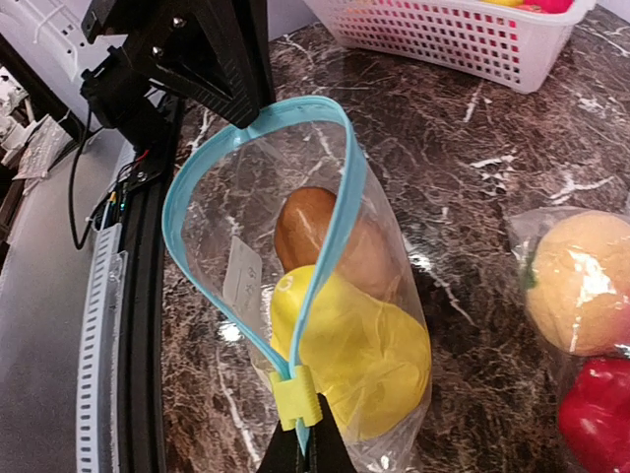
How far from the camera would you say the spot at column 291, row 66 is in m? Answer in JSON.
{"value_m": 0.435}
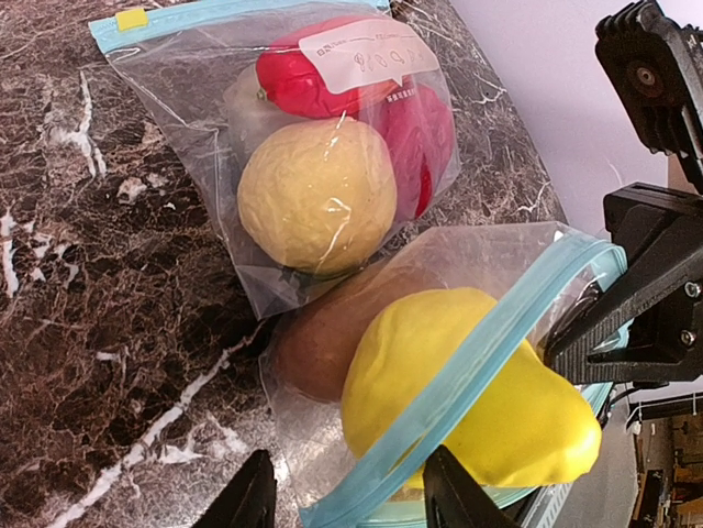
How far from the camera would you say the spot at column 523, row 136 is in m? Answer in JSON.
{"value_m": 0.535}
